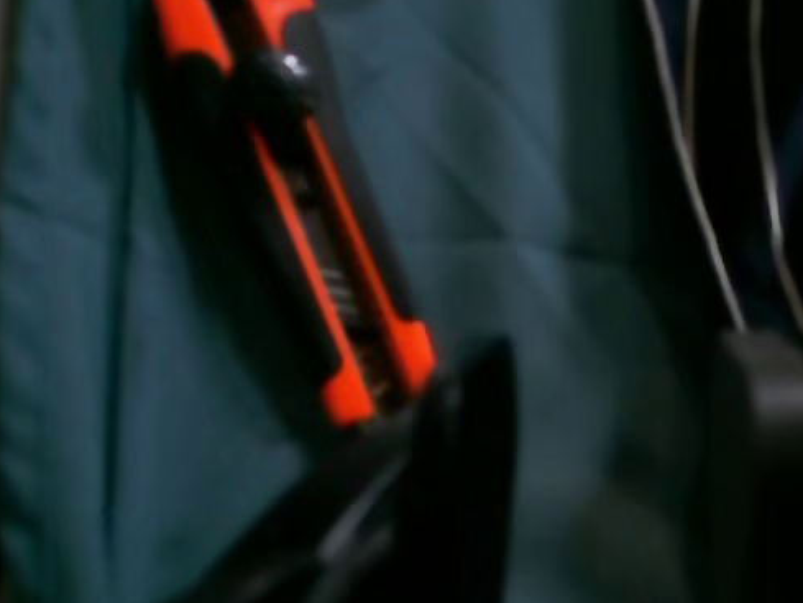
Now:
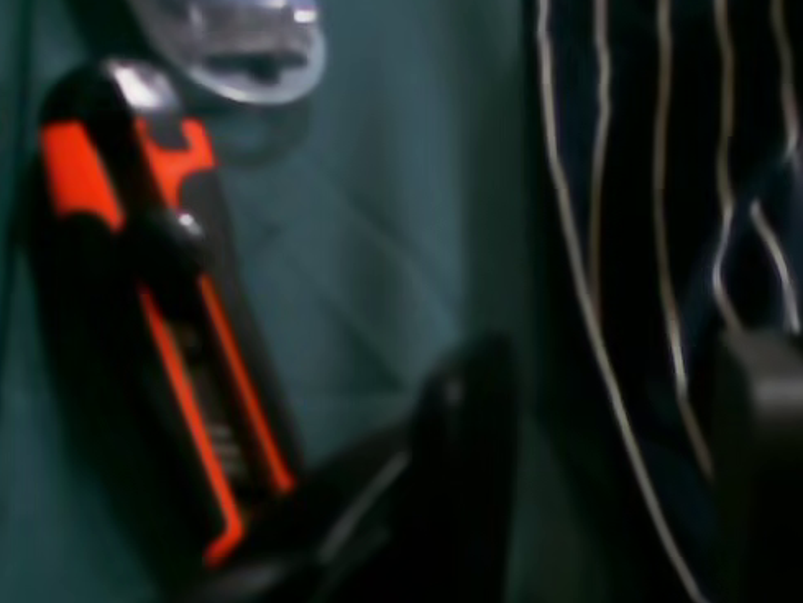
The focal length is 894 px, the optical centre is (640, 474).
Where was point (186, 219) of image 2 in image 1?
[291, 61]
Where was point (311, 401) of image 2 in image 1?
[416, 247]
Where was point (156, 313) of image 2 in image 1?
[268, 156]
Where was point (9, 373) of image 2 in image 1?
[137, 213]
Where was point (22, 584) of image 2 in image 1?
[162, 412]
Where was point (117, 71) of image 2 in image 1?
out of view
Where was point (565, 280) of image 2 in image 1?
[661, 127]
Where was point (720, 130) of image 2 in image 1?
out of view
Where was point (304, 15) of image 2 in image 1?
out of view
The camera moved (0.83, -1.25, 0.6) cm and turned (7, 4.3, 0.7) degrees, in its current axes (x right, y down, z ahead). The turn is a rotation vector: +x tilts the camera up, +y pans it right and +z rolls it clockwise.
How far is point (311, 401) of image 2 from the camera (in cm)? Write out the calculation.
Match in image 1: (416, 247)
Lens distortion: small
With the camera's turn undone = (416, 247) rotated by (-7, -4.3, -0.7) degrees = (347, 360)
Shift in y = 360 − 401 = -41 px
Pixels from centre = 360 − 474 = -114 px
Depth = (focal length × move down − pixels from centre × move ahead) / shift = (894 × (-1.25) − (-114) × 0.6) / (-41) = (-1117.5 − (-68.4)) / (-41) = -1049.1 / (-41) = 25.6 cm
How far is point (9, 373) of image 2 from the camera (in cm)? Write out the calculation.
Match in image 1: (137, 213)
Lens distortion: small
With the camera's turn undone = (137, 213) rotated by (-7, -4.3, -0.7) degrees = (58, 325)
Shift in x = 58 − 9 = 49 px
Pixels from centre = 58 − 640 = -582 px
Depth = (focal length × move right − pixels from centre × move ahead) / shift = (894 × 0.83 − (-582) × 0.6) / 49 = (742.02 − (-349.2)) / 49 = 1091.22 / 49 = 22.3 cm
